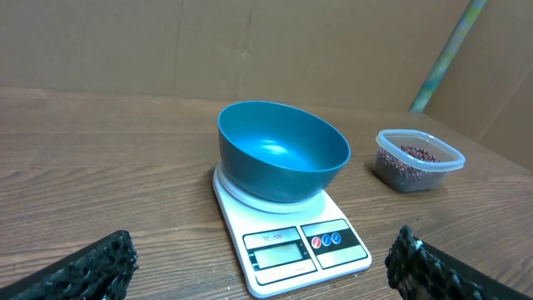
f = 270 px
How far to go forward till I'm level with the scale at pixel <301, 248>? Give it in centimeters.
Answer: 14.6 centimeters
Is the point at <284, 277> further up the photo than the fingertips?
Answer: no
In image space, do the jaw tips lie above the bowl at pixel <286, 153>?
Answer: no
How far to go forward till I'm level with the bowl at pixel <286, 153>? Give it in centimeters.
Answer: 30.0 centimeters
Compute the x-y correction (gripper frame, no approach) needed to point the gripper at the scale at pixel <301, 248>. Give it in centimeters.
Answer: 3.7 centimeters right, 15.3 centimeters down
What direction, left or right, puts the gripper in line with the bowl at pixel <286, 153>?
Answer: right
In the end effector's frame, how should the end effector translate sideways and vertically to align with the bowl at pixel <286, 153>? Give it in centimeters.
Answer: 2.8 centimeters right, 11.5 centimeters down
